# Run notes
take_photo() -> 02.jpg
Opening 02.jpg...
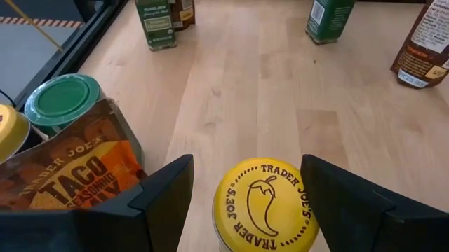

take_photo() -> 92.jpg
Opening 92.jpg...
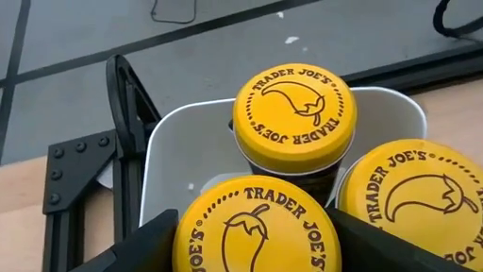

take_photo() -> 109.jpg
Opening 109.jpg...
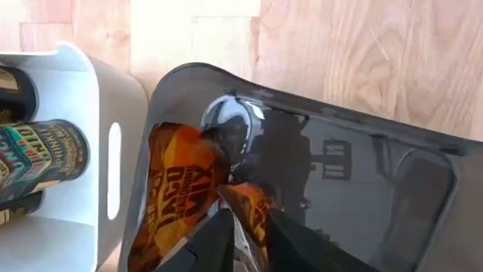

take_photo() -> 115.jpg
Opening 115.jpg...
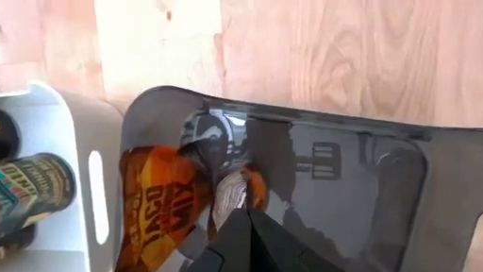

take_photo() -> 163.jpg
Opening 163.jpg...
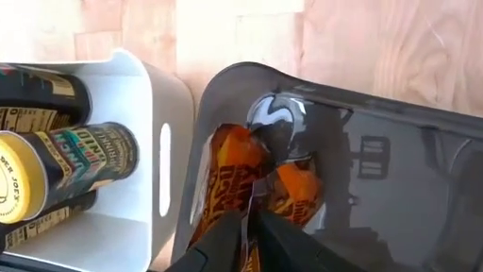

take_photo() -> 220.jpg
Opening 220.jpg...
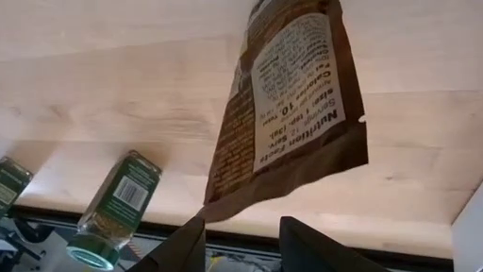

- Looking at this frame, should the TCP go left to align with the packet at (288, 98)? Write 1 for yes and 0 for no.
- 0
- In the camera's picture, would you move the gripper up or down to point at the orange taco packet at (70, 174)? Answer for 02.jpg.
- down
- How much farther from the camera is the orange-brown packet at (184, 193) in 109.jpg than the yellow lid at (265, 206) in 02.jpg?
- 6.2 centimeters
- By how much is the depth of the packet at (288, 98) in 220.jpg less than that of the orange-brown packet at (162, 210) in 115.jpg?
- 5.6 centimeters
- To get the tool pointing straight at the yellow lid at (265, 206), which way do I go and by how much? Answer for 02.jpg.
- 0.7 centimeters to the right and 1.1 centimeters down
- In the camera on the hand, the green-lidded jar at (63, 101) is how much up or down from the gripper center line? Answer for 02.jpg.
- 2.3 centimeters up
